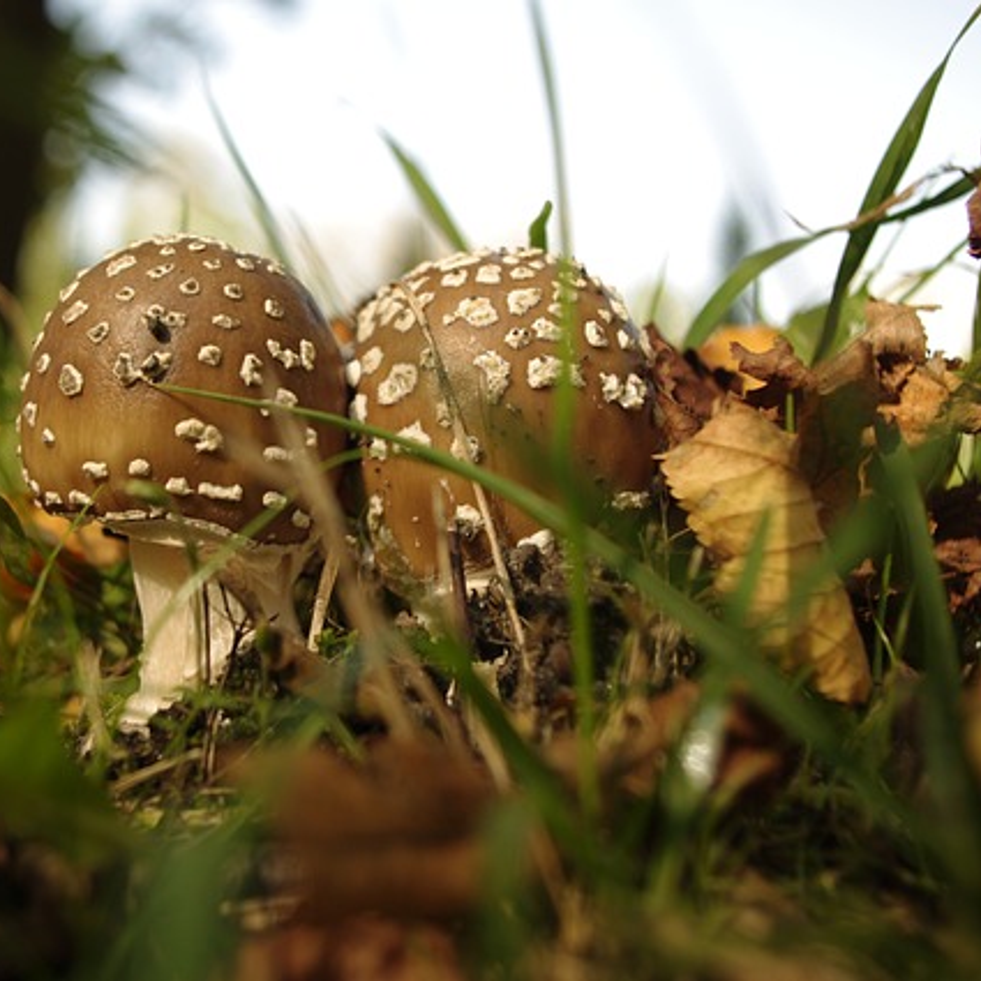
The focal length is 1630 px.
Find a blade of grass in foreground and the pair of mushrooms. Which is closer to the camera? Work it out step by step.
Blade of grass in foreground: pixel (945, 732), depth ≈ 21.0 cm
Pair of mushrooms: pixel (289, 356), depth ≈ 33.6 cm
Depths: 21.0 < 33.6
Closer to the camera: blade of grass in foreground
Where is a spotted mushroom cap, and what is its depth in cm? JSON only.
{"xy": [495, 393], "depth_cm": 32.9}
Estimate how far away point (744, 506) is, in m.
0.291
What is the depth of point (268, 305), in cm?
33.9
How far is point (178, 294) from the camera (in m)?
0.336
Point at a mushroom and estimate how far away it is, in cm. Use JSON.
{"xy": [183, 435], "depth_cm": 32.9}
